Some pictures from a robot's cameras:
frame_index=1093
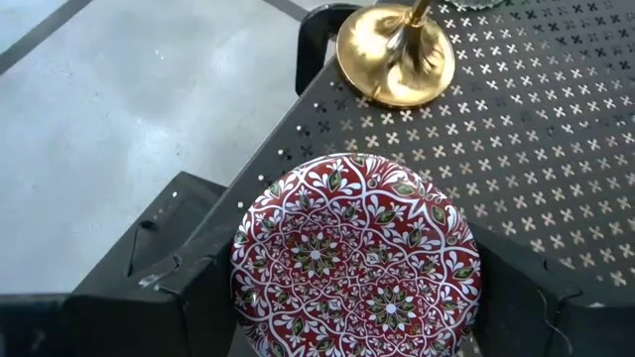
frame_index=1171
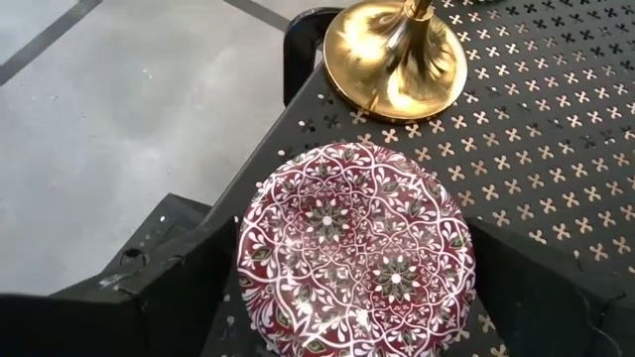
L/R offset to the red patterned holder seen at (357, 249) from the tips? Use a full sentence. Measured sideways from the fingers, the position of the red patterned holder seen at (357, 249) is 0.1 cm right.
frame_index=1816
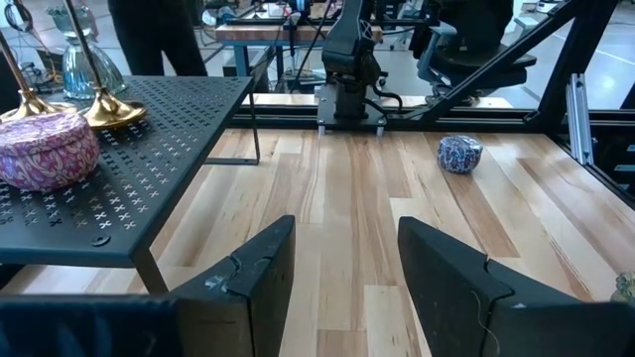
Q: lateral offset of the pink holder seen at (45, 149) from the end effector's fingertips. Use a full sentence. Measured sideways from the fingers, the position of the pink holder seen at (45, 149) is 19.2 cm left.
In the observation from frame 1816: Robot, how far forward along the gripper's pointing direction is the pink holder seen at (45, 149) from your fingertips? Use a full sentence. The pink holder seen at (45, 149) lies ahead of the gripper tips, along the gripper axis, by 10.8 cm.
